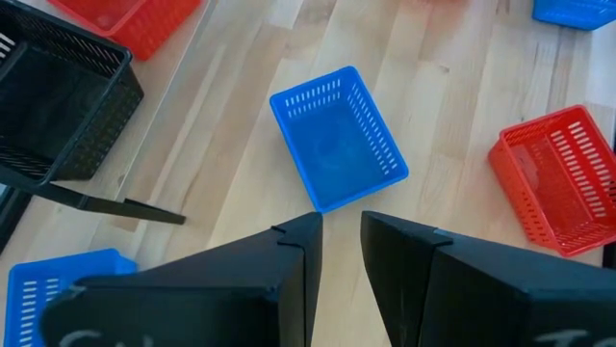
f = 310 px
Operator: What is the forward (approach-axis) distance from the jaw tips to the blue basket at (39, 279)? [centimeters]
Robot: 18.3 cm
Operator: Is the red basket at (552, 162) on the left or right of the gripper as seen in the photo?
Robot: right
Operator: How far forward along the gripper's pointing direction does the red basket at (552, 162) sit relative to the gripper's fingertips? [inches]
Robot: 11.9 in
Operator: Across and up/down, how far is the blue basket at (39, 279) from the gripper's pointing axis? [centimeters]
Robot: left by 30.9 cm / down by 16.5 cm
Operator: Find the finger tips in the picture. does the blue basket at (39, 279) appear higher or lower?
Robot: lower
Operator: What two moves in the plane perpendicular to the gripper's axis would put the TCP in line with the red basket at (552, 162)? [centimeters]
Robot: right by 31.6 cm / down by 6.8 cm
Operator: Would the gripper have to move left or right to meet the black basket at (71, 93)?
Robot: left
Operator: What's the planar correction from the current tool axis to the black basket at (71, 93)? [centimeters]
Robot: left by 22.7 cm / up by 3.2 cm
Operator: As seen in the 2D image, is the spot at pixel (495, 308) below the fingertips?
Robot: yes
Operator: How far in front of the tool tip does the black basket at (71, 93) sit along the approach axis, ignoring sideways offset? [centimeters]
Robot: 19.1 cm
